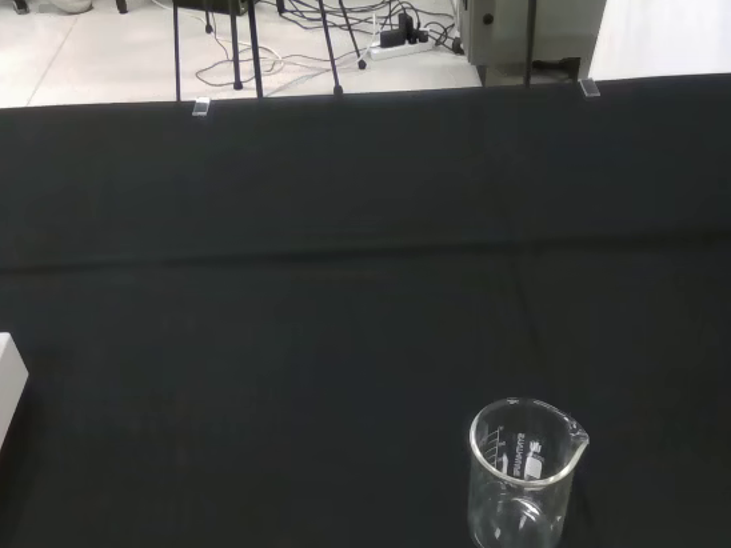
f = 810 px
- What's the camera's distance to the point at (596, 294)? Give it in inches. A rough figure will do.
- Estimated at 29 in.
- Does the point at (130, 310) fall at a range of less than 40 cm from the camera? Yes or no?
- No
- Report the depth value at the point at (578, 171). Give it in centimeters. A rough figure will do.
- Maybe 90 cm.
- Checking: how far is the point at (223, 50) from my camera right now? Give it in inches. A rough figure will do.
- That's 114 in.
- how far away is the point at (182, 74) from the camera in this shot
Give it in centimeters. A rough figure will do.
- The camera is 275 cm from the point at (182, 74).
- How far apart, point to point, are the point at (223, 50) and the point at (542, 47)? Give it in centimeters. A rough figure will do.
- My estimate is 113 cm.
